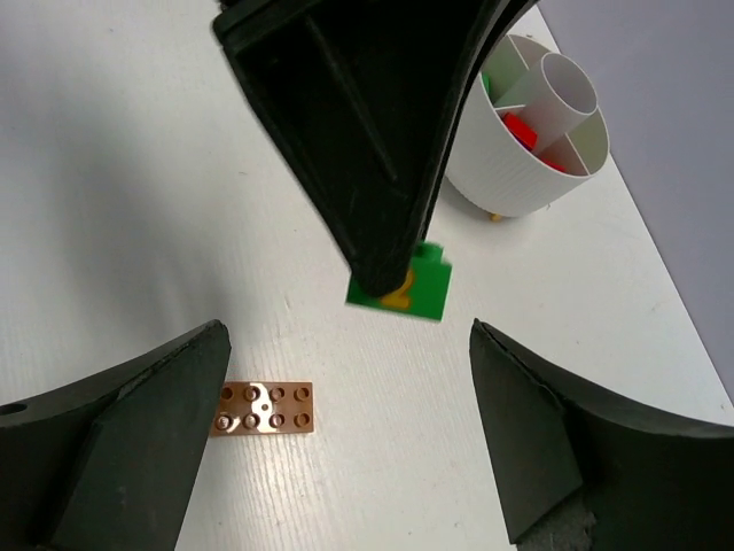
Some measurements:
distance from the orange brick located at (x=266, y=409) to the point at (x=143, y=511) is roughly 18.6 centimeters
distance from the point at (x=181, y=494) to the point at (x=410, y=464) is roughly 22.7 centimeters
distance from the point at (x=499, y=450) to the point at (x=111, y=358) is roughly 22.8 centimeters
